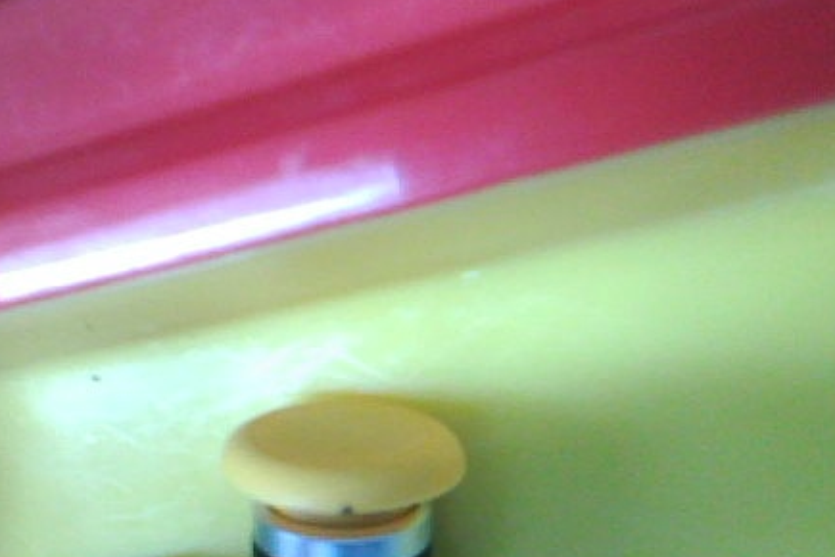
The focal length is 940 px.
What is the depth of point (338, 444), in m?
0.151
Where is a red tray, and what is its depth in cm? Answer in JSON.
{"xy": [104, 121], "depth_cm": 16.7}
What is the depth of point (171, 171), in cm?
13.0
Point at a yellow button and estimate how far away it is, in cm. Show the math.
Position in the image: (342, 458)
Endpoints: (226, 472), (459, 443)
Apparent size = sqrt((459 - 226)^2 + (472 - 443)^2) = 235 px
True size: about 3.9 cm
Distance = focal length * true size / apparent size = 940 * 3.9 / 235 = 15.6 cm
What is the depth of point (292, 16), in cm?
15.5
